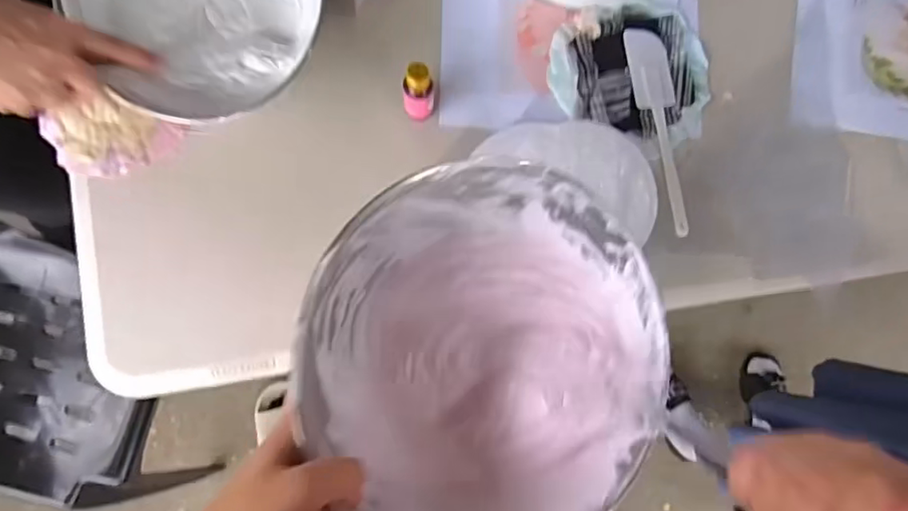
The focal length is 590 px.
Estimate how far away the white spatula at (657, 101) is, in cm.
66.1
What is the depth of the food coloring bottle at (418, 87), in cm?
60.2
